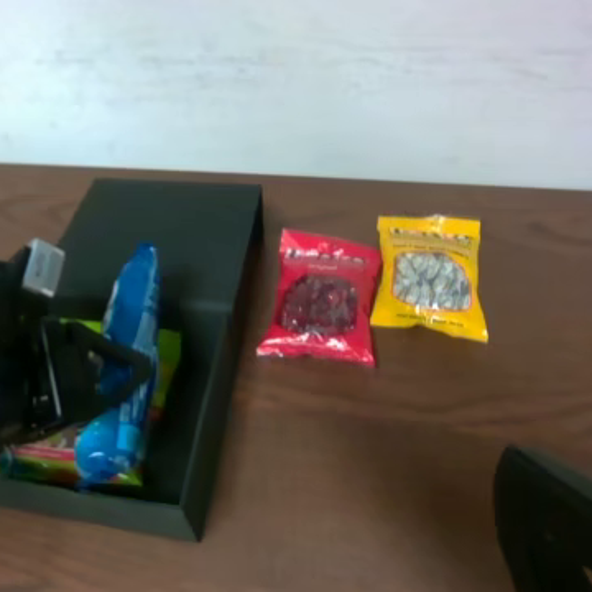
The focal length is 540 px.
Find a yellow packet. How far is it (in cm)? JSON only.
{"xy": [431, 245], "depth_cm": 58.5}
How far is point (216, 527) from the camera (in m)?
0.44
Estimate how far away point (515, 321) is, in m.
0.54
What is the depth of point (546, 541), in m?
0.08
